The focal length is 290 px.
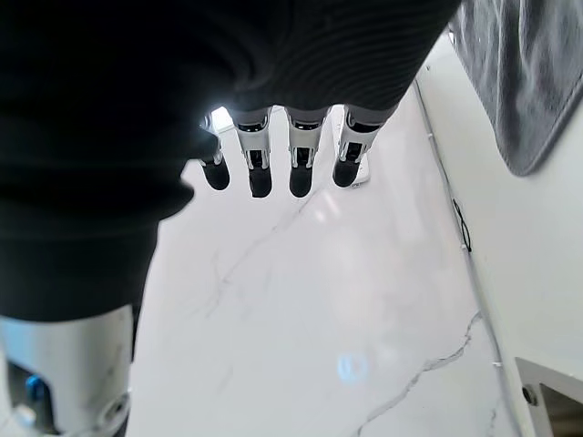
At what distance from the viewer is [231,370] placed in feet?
2.311

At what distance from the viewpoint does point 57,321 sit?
0.182 feet

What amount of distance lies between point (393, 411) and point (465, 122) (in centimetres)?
53.9

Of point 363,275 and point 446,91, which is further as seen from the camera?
point 363,275

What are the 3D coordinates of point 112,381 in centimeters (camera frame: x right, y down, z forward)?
(-3.8, 3.3, 6.5)

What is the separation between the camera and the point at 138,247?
0.062m

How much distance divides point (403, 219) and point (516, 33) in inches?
16.81

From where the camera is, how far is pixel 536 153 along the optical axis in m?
0.261

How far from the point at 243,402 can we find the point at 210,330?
0.189 metres

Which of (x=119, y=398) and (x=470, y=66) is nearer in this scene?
(x=119, y=398)

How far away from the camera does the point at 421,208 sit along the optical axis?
2.073ft

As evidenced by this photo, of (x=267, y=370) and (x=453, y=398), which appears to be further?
(x=267, y=370)

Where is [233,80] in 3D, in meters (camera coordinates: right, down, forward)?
(-0.009, -0.031, 0.059)

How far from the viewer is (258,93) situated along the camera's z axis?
75 mm

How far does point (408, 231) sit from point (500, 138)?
12.97 inches

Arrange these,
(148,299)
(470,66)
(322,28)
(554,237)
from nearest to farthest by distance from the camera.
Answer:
(322,28) < (554,237) < (470,66) < (148,299)

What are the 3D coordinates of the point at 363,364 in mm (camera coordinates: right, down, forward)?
(177, 275, 606)

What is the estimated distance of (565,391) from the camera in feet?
0.985

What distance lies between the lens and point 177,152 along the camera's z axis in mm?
56

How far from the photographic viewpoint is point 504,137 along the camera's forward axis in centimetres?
31.4

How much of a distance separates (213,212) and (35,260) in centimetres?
80.7

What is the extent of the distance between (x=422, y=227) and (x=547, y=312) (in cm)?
32.6

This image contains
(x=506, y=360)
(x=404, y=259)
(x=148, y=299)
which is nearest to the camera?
(x=506, y=360)
